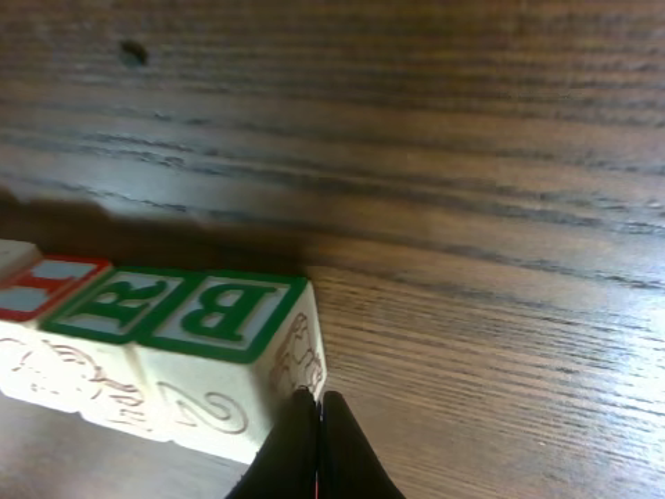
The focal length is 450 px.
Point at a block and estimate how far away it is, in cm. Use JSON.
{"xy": [0, 319], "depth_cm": 10.8}
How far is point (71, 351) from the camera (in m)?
0.101
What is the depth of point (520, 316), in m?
0.090
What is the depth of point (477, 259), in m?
0.087
